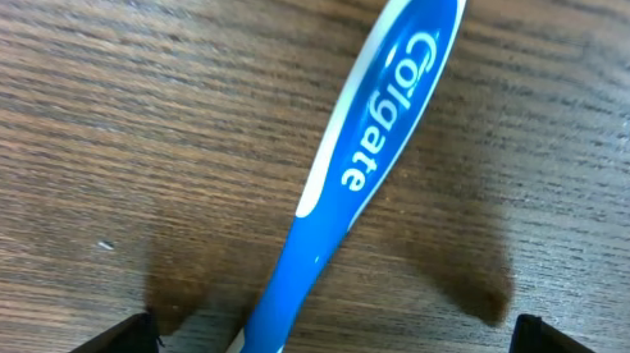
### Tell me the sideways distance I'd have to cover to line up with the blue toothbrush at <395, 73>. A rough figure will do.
10 millimeters to the right

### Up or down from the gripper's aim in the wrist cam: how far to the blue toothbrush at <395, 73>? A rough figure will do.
60 millimeters up

